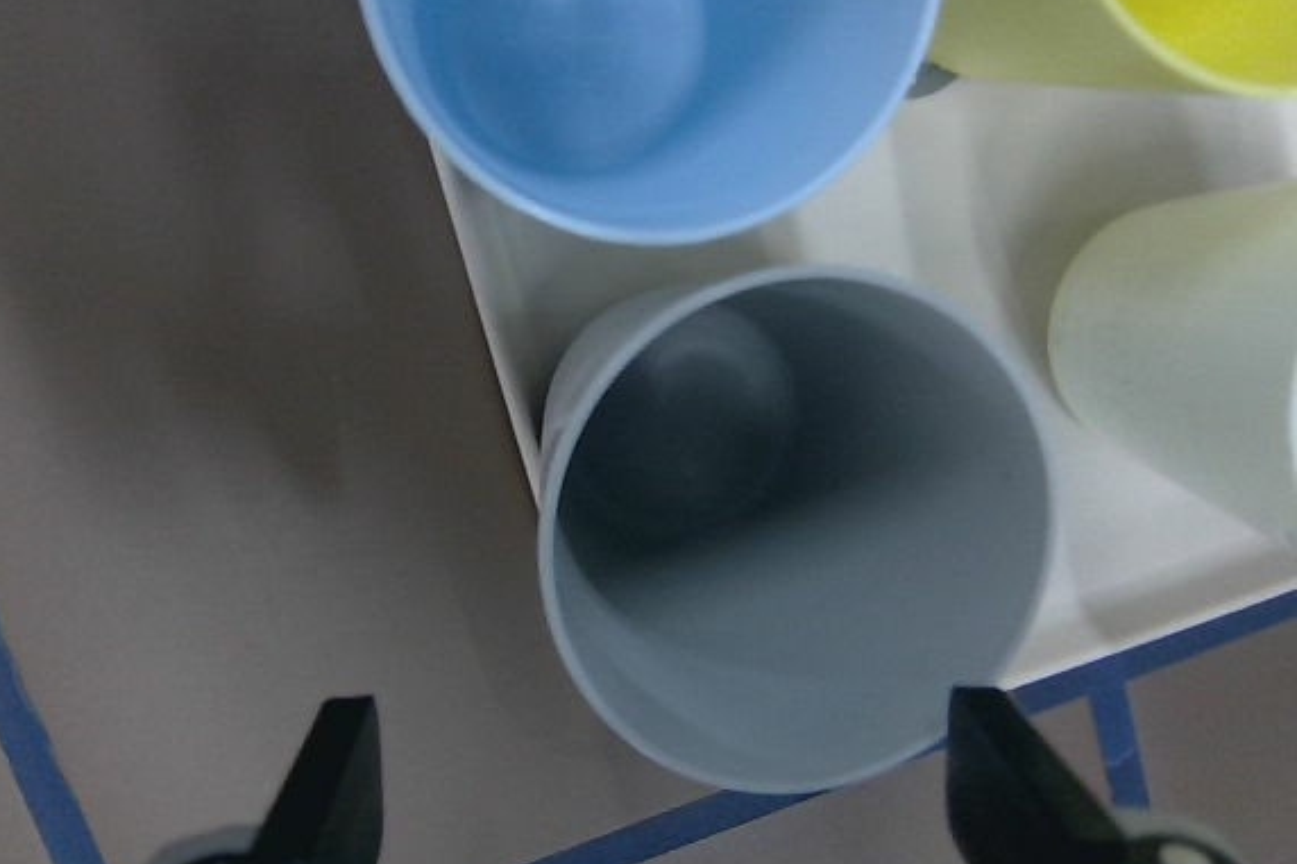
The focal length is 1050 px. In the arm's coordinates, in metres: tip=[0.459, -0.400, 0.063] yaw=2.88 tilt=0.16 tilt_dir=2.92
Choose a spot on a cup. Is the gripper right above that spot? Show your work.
Cup: at (649, 14)
Going straight down, the gripper lands at: (659, 725)
Offset right in the picture ≈ 0.014 m
Offset up in the picture ≈ 0.118 m
Picture right, in the arm's axes = (cos(yaw), sin(yaw)) = (cos(2.88), sin(2.88)) = (-0.966, 0.259)
Picture up, in the arm's axes = (-sin(yaw), cos(yaw)) = (-0.259, -0.966)
Move = offset right × picture right + offset up × picture up = 0.014 × (-0.966, 0.259) + 0.118 × (-0.259, -0.966) = (-0.044, -0.110) m
Target = tip + move = (0.459, -0.400) + (-0.044, -0.110) = (0.415, -0.510) m
Length of the move = √((-0.044)² + (-0.110)²) = 0.118 m
Lined up (within 0.02 m)? 0.118 ≥ 0.02, so no
